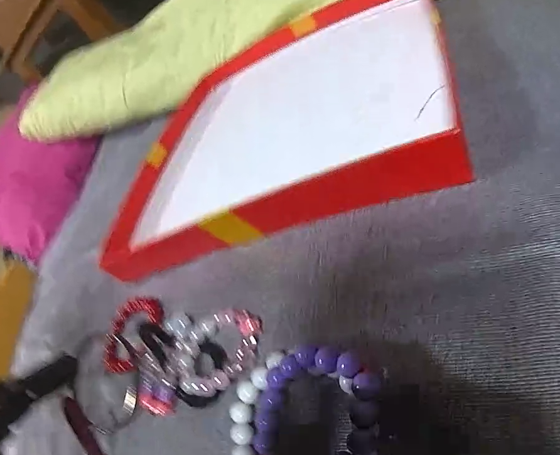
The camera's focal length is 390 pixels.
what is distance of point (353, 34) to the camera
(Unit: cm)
Approx. 32.4 cm
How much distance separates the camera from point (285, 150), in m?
Approx. 0.252 m
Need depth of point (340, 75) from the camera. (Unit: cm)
Approx. 28.0 cm
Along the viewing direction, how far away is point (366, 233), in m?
Approx. 0.173 m
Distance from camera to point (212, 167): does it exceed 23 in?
No
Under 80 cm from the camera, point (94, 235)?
Yes
